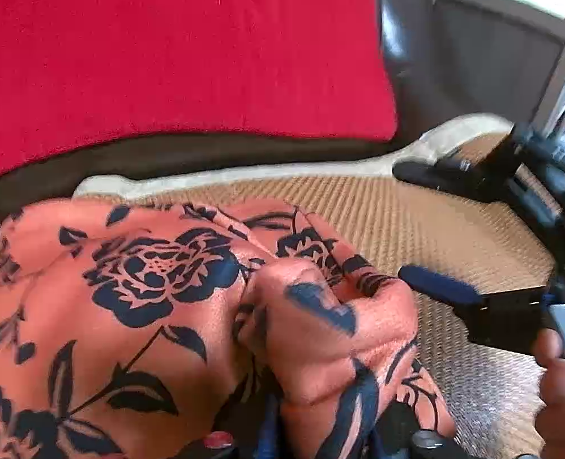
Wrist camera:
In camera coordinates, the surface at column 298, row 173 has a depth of 44 centimetres.
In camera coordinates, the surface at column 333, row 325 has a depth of 8 centimetres.
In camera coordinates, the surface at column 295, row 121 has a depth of 49 centimetres.
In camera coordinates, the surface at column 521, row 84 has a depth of 63 centimetres.
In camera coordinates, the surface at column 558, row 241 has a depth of 15 centimetres.
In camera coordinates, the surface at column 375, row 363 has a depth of 9 centimetres.
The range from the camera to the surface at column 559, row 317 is 13 centimetres.
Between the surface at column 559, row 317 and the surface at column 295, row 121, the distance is 42 centimetres.
